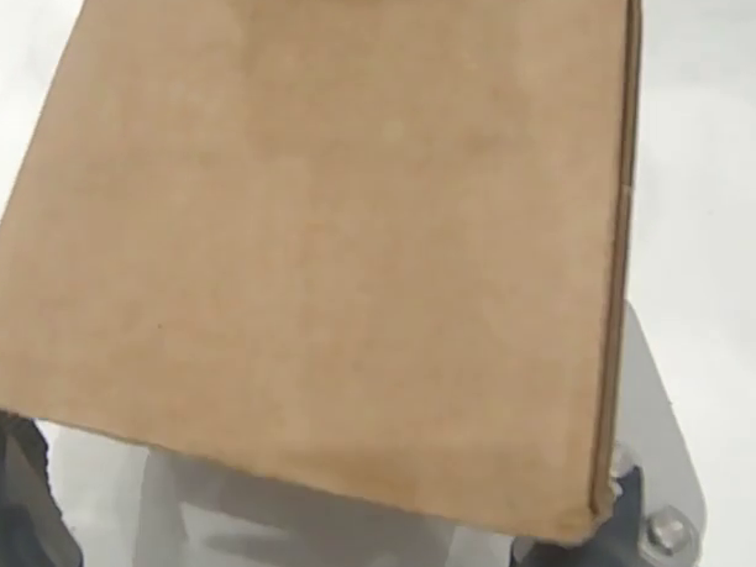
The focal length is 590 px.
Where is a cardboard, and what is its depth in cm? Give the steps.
Pixel: (316, 220)
Opposite edges: (24, 162), (629, 200)
Apparent size = √((629 - 24)² + (200 - 162)²) = 606 px
Actual size ≈ 8.5 cm
Depth = focal length · actual size / apparent size = 590 · 8.5 / 606 = 8.3 cm
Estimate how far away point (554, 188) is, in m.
0.077
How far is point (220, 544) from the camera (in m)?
0.136
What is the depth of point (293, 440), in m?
0.071
